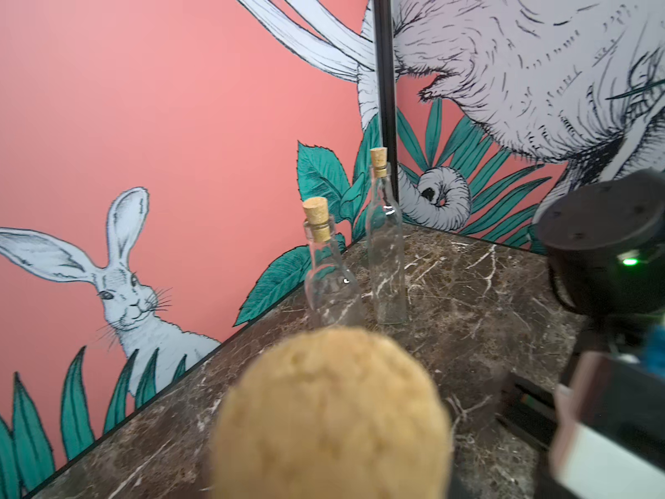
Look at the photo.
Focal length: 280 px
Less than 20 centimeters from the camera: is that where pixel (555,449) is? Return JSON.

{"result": true}

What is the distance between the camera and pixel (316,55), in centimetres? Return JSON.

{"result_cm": 57.0}

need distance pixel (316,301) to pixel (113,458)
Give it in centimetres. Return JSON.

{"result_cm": 35.3}

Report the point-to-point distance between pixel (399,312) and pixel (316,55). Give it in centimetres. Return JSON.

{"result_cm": 50.6}

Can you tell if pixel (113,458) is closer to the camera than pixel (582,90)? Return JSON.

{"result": true}

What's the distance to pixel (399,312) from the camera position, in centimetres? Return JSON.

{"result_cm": 46.9}

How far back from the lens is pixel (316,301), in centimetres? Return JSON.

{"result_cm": 28.1}

